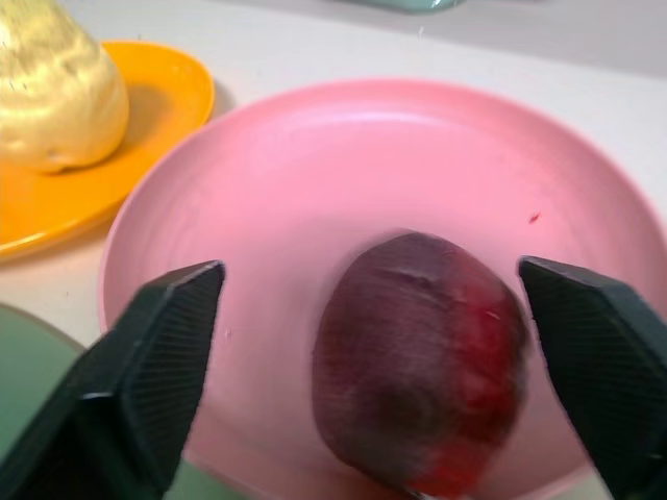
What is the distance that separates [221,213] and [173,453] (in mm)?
122

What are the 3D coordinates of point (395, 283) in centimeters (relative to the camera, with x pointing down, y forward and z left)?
(0.9, 10.1, -1.6)

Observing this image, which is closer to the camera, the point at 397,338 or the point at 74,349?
the point at 397,338

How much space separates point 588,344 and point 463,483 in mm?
39

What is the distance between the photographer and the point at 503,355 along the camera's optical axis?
0.295 ft

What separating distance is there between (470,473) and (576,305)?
4.1 centimetres

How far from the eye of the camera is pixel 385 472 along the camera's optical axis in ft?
0.294

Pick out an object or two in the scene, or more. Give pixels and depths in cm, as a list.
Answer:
- dark red ball (423, 358): 8.7 cm
- pink plate (261, 168): 19.8 cm

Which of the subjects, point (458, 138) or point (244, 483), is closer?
point (244, 483)

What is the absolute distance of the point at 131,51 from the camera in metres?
0.261

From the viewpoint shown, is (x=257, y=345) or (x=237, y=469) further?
(x=257, y=345)

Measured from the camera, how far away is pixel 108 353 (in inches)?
2.42

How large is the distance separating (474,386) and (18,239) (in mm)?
171

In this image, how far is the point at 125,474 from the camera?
6.1 centimetres

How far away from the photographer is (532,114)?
185 millimetres

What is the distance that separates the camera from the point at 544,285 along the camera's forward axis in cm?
8.6

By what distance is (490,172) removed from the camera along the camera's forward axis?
0.186 meters

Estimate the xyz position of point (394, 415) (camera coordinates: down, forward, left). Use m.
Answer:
(0.035, 0.086, -0.014)
